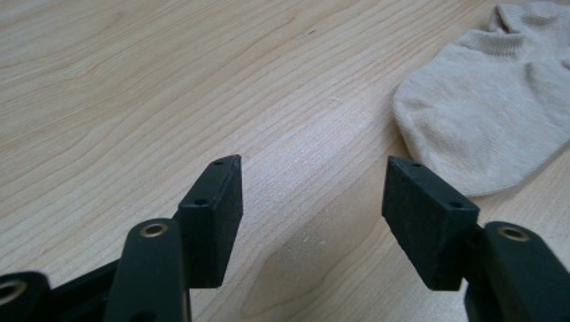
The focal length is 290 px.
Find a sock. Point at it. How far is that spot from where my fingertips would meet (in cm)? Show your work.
Where the fingertips would meet: at (310, 180), depth ≈ 11.4 cm
Sock: at (481, 103), depth ≈ 16.7 cm
Ahead = object depth - fingertip depth = 16.7 - 11.4 = 5.3 cm
Right of the fingertips ≈ 10.4 cm
Down from the fingertips ≈ -4.1 cm
Distance = √(ahead² + right² + down²) = √(5.3² + 10.4² + (-4.1)²) = 12.4 cm
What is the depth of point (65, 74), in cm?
18.9
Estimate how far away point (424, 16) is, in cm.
21.3
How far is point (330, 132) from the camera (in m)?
0.163
